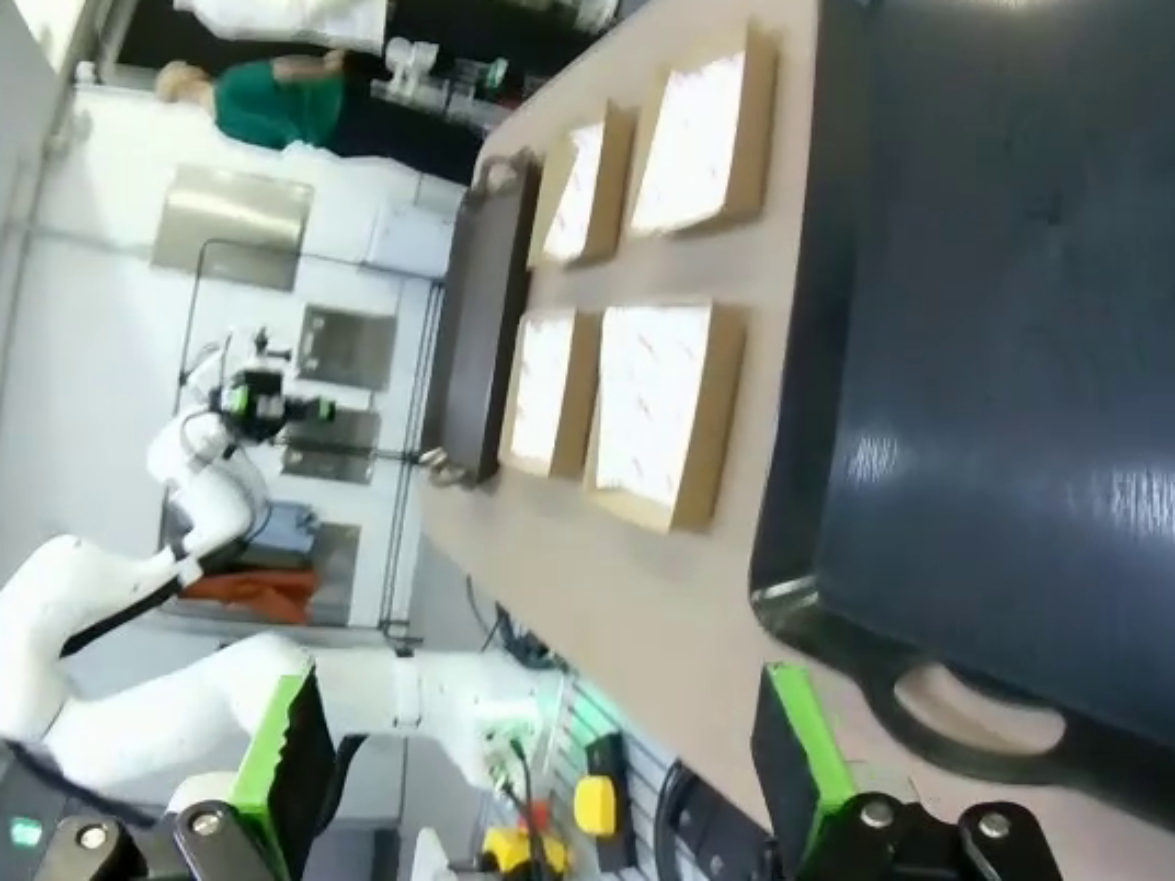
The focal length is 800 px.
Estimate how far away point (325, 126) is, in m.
2.525
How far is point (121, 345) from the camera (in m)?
3.712
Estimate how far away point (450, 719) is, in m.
0.961
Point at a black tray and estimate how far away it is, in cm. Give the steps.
Position in the image: (487, 349)
Endpoints: (454, 481), (507, 161)
Size in pixels = sqrt((507 - 454)**2 + (481 - 161)**2) = 324 px
True size ~ 40.4 cm
Depth = focal length * true size / size in pixels = 800 * 40.4 / 324 = 99.8 cm
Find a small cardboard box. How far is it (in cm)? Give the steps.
Position in the image: (555, 353)
Endpoints: (540, 473), (565, 309)
Size in pixels = sqrt((565 - 540)**2 + (473 - 309)**2) = 166 px
True size ~ 14.4 cm
Depth = focal length * true size / size in pixels = 800 * 14.4 / 166 = 69.4 cm
